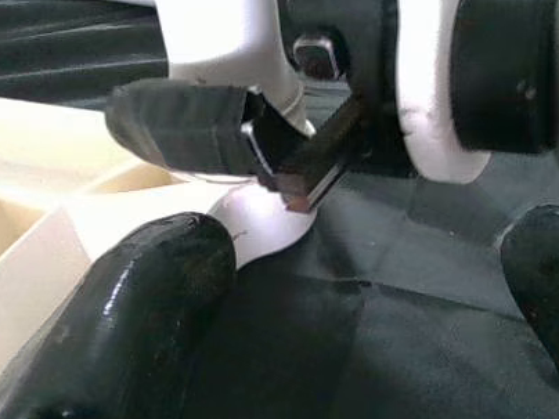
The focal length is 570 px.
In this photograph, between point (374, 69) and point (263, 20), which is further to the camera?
point (263, 20)

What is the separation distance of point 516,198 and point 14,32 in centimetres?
33.7

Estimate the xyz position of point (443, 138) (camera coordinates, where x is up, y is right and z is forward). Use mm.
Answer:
(15, 35, 118)

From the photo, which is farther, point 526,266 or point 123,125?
point 123,125

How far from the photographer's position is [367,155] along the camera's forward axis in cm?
14.0

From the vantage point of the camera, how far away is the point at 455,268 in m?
0.191

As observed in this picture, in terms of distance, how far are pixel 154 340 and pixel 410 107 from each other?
73mm

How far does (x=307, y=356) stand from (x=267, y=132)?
0.262 ft

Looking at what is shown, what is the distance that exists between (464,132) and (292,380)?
9.1 centimetres

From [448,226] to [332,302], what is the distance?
5.6 centimetres

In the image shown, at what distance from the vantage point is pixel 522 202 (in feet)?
0.691

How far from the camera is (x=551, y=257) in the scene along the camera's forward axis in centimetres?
8.0

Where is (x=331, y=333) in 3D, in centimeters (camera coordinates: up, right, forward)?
(-4.0, 1.7, 17.8)

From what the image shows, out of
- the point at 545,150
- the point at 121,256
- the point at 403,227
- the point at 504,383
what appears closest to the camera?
the point at 121,256

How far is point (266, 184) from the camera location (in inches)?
5.07

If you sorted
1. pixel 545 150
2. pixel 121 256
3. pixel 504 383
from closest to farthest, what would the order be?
pixel 121 256
pixel 545 150
pixel 504 383

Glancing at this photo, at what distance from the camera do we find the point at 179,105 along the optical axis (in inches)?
5.24

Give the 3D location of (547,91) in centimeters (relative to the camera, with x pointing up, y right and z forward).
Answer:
(2.4, 5.4, 10.8)

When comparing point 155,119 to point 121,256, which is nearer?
point 121,256

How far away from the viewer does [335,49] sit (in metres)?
0.125

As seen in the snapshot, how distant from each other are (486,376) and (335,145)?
3.34 inches

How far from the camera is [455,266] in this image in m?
0.192

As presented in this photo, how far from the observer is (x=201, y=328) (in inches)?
3.37
